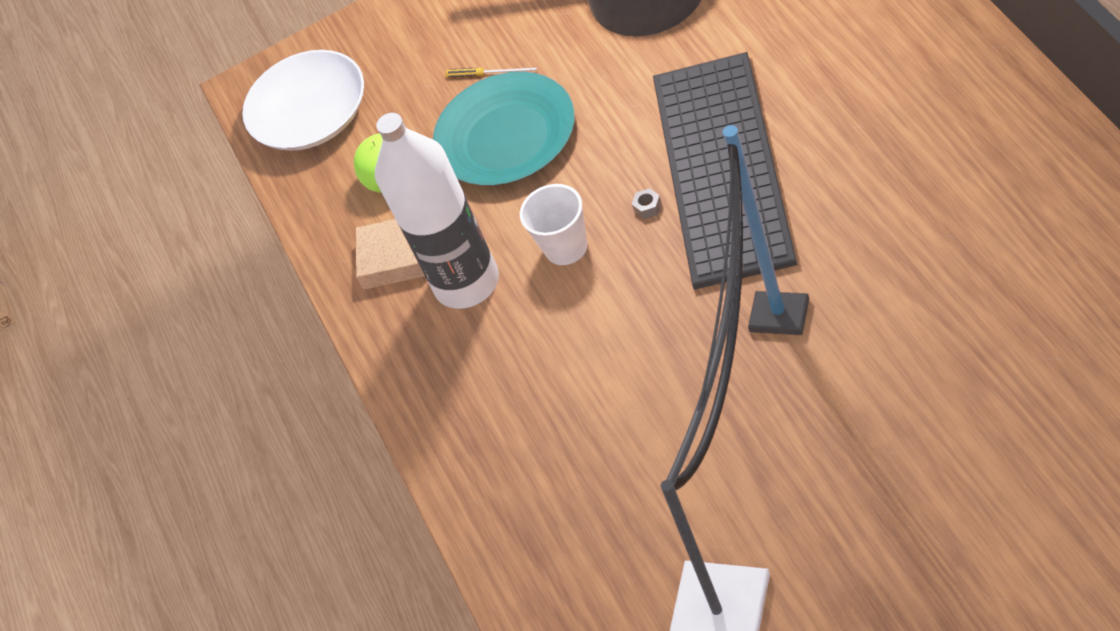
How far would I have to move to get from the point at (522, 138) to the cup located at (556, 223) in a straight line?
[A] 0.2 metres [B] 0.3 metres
A
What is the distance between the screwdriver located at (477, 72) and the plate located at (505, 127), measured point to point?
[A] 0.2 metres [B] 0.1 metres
B
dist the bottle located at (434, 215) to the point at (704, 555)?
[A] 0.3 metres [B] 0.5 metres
B
